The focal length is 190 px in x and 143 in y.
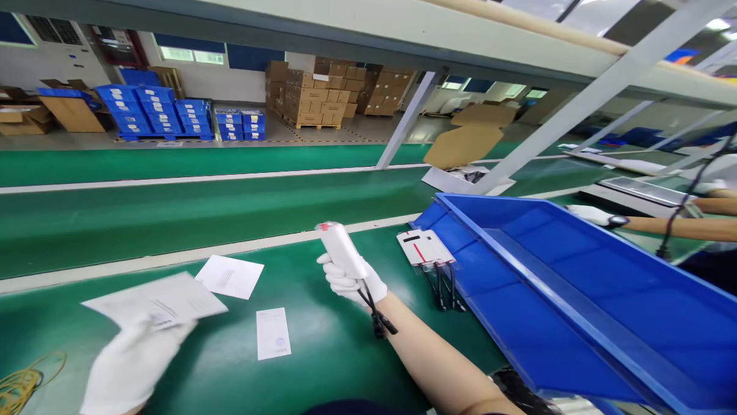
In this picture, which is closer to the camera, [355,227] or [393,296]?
[393,296]

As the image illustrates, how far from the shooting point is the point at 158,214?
1.280 ft

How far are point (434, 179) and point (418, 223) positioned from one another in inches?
17.23

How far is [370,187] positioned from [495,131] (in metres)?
0.61

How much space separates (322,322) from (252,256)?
0.757 ft

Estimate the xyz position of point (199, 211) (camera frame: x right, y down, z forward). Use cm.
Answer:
(-50.1, 2.1, 45.6)

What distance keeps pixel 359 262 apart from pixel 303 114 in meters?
3.91

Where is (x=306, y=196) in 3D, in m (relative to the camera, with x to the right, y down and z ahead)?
(-0.234, -0.056, 0.712)

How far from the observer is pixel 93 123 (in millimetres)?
1313

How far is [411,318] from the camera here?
0.37m

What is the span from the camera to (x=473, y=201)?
684 millimetres

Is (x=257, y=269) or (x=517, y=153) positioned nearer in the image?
(x=257, y=269)

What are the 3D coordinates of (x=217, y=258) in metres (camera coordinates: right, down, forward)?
(-0.343, 0.166, 0.369)

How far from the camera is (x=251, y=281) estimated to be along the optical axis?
0.37 m

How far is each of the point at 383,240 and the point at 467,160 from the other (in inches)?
29.16

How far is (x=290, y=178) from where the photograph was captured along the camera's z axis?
752mm

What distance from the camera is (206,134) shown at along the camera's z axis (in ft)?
7.07

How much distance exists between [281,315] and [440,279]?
0.38m

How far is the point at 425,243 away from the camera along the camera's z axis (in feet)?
1.99

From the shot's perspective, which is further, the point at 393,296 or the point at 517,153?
the point at 517,153

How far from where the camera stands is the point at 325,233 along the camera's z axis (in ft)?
1.15
